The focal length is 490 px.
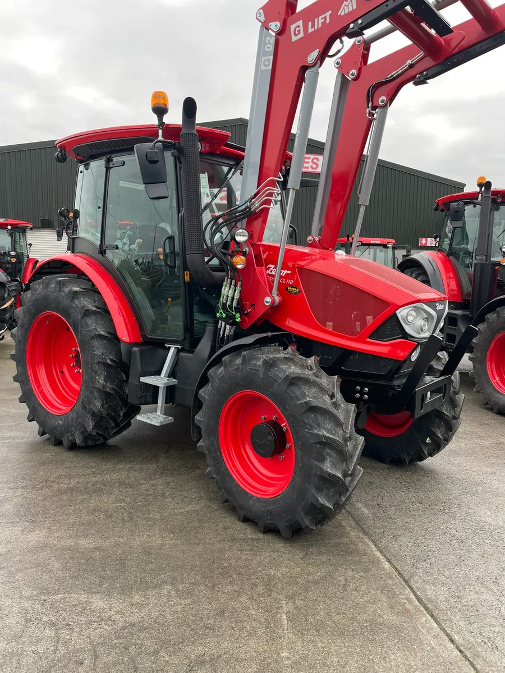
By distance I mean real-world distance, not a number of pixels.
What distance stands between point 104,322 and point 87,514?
1.36 m

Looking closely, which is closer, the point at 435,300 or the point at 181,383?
the point at 435,300

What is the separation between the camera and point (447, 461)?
12.7 feet

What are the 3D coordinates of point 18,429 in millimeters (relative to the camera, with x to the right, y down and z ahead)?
(-2082, 832, 4359)

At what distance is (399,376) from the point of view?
111 inches

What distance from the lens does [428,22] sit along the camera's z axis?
2521 millimetres

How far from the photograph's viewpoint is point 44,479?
3318 mm

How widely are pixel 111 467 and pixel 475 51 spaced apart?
351cm

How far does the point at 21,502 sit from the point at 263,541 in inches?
60.2

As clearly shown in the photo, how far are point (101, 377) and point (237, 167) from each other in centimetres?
180

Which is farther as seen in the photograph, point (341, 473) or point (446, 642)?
point (341, 473)

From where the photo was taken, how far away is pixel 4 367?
23.5 ft

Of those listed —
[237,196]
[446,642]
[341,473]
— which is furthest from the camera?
[237,196]

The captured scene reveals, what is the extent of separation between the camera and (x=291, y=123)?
2.88 meters

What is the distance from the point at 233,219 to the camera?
300 centimetres

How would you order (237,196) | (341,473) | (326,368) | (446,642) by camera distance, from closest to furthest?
(446,642) → (341,473) → (326,368) → (237,196)

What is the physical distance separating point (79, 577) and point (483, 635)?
5.82 feet

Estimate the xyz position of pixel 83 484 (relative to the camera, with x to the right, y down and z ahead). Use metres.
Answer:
(-1.13, 0.99, 3.27)

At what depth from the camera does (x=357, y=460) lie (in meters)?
2.50

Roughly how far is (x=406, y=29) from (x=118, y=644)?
3.29 metres

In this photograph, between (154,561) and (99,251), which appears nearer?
(154,561)

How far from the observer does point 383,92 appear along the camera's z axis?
3.21 m

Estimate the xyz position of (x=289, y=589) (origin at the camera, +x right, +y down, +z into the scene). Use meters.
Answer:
(0.17, 1.16, 2.25)
